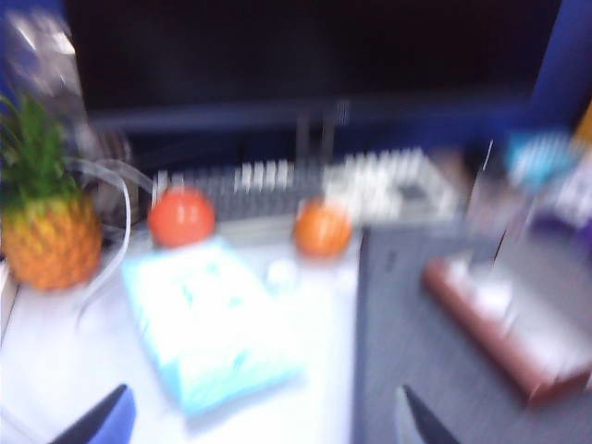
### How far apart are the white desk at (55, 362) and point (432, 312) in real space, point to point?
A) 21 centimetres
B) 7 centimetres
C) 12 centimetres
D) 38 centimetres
D

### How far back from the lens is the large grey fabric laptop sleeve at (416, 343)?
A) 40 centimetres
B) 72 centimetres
A

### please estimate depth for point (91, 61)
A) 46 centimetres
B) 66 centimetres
A

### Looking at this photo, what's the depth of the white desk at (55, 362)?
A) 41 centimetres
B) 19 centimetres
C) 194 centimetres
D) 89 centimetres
A

